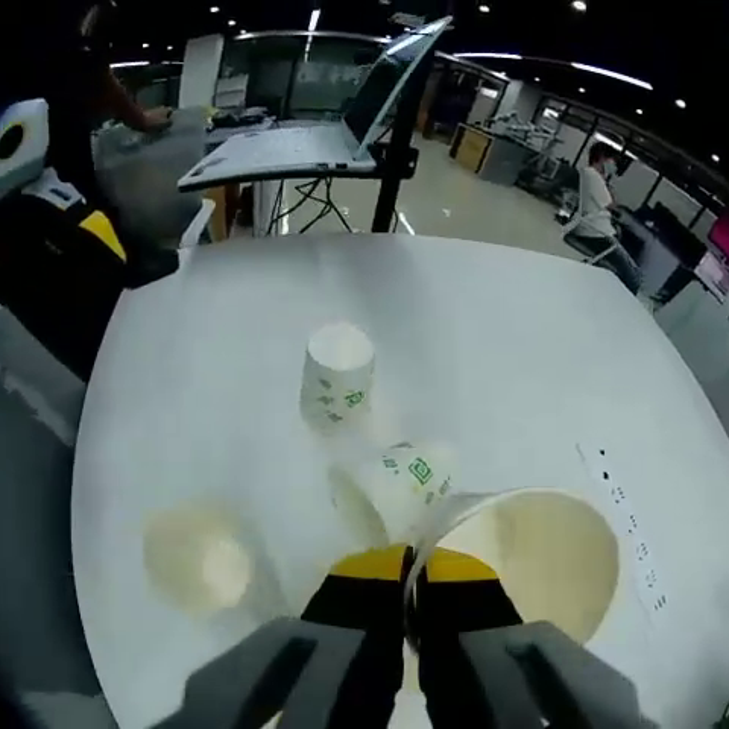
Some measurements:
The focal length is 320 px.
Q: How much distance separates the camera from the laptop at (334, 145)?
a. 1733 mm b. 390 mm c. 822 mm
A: b
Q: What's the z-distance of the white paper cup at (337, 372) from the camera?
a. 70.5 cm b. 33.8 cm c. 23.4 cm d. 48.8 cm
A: c
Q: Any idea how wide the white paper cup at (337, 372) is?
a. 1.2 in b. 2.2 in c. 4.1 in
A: b
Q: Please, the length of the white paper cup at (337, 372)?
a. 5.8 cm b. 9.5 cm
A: b
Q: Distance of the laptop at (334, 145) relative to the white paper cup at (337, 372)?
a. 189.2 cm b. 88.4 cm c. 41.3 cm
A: c
